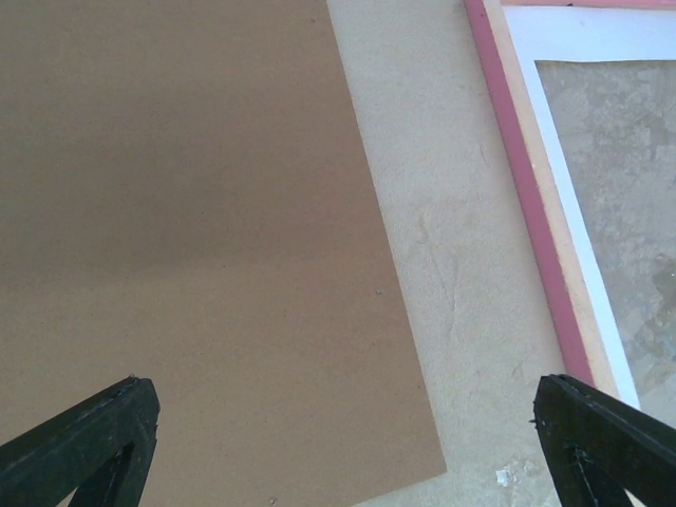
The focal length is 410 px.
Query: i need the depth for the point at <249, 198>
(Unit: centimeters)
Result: About 24.8 cm.
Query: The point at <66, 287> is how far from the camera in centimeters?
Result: About 21.5 cm.
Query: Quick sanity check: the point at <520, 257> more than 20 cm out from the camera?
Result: Yes.
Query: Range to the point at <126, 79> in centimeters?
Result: About 25.0 cm.
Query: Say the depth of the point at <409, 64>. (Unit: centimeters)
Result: About 30.1 cm.
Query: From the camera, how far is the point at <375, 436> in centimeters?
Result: About 23.0 cm.
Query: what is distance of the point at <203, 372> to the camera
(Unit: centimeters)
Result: About 22.0 cm.
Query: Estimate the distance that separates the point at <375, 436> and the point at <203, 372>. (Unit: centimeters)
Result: About 10.1 cm.
